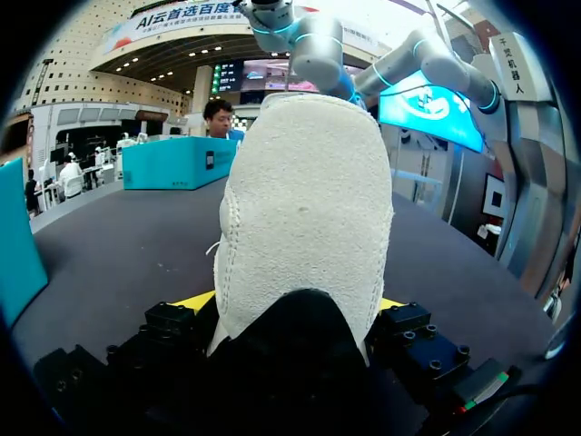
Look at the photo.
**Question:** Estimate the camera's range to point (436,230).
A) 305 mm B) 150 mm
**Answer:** A

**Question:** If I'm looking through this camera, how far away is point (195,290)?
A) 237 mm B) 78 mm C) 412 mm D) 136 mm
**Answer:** D

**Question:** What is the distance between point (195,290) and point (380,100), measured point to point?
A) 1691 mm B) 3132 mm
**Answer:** A

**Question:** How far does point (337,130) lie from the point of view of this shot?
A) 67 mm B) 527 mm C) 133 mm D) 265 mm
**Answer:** A

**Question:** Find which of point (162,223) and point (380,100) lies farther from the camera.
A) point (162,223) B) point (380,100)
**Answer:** B

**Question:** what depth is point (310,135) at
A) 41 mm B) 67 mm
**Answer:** B

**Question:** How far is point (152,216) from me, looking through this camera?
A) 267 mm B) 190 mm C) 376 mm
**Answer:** A

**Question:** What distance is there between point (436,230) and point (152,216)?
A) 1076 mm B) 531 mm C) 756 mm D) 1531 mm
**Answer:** B

